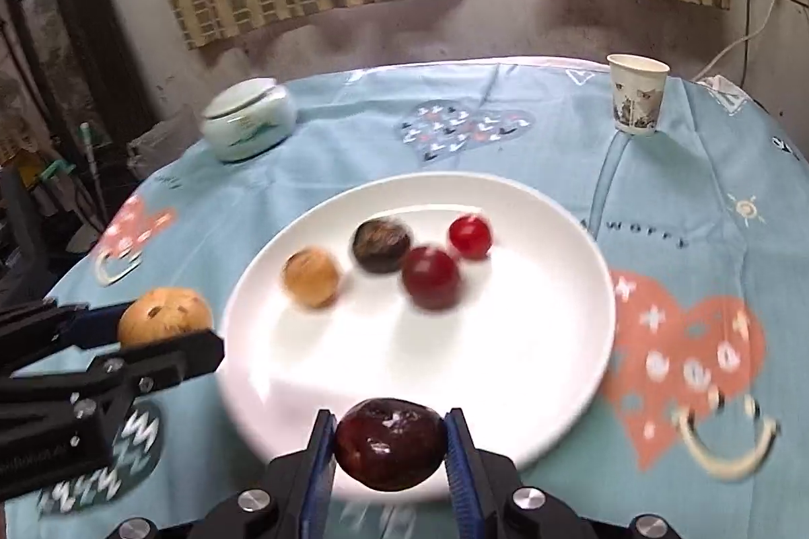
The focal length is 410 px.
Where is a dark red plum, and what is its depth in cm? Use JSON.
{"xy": [389, 443], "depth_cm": 10.8}
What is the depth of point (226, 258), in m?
0.374
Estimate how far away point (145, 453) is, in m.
0.255
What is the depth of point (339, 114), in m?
0.532
